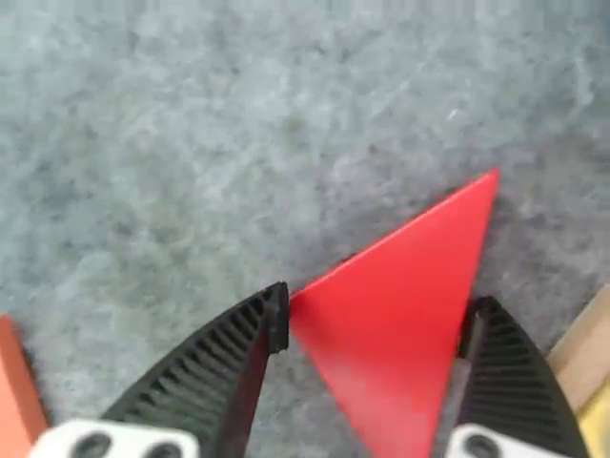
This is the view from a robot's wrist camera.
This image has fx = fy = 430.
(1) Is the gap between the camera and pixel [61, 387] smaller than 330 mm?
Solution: yes
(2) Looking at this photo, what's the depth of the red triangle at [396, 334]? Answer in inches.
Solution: It's 4.4 in away.
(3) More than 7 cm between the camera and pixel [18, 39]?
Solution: yes
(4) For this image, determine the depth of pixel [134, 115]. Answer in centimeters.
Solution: I'd estimate 12.7 cm.
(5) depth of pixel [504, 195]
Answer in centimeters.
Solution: The camera is 11.1 cm from pixel [504, 195].
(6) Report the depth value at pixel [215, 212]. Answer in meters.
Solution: 0.128 m from the camera.
